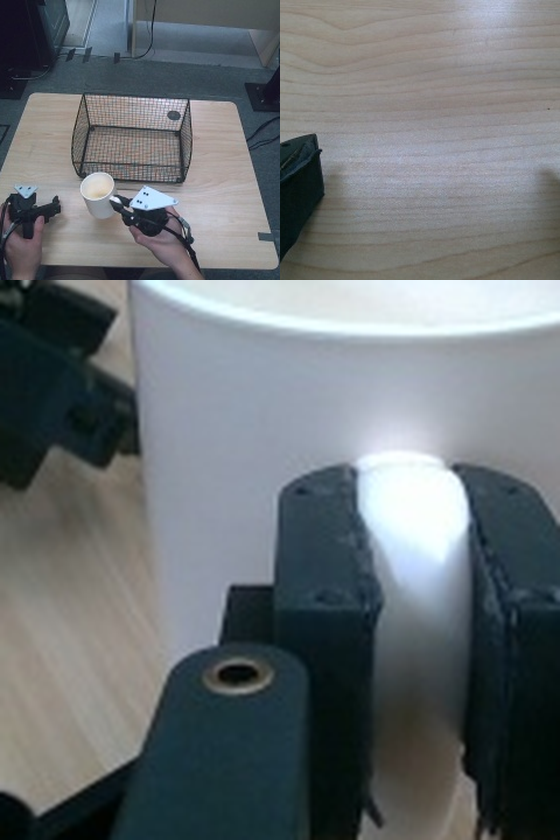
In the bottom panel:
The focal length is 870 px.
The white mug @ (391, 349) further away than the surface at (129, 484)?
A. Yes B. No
B
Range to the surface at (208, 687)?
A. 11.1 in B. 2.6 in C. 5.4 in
B
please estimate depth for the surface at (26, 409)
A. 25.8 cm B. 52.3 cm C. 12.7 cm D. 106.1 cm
A
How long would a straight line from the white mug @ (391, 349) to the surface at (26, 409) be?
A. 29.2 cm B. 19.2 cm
B
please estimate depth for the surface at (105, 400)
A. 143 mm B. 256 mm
B
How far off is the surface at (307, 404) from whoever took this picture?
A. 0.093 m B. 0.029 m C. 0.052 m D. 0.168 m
A
